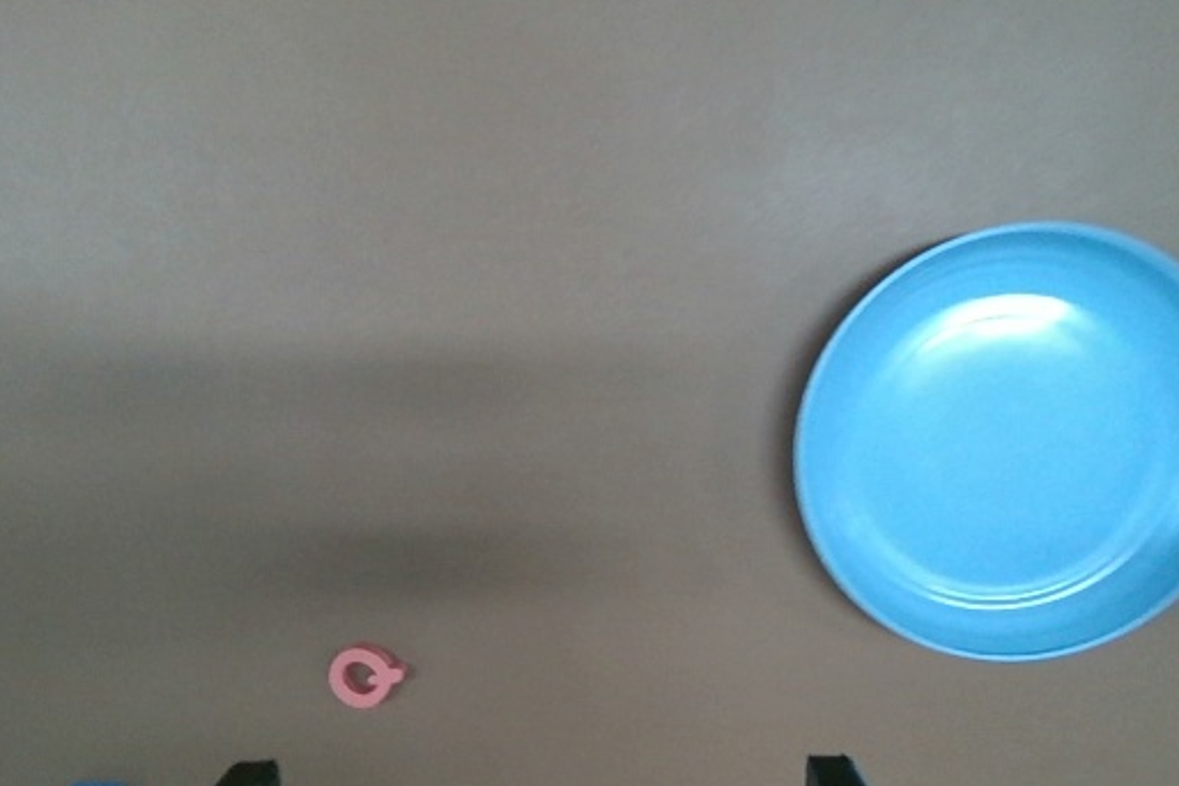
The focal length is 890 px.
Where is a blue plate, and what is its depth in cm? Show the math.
Location: (1026, 444)
Edge pixels: (1028, 224), (1028, 658)
Size in pixels = 658 - 224 = 434 px
Real size: about 19.7 cm
Distance = focal length * real size / size in pixels = 890 * 19.7 / 434 = 40.4 cm
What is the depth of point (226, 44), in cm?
40.4
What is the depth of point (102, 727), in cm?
47.7
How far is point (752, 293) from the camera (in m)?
0.409
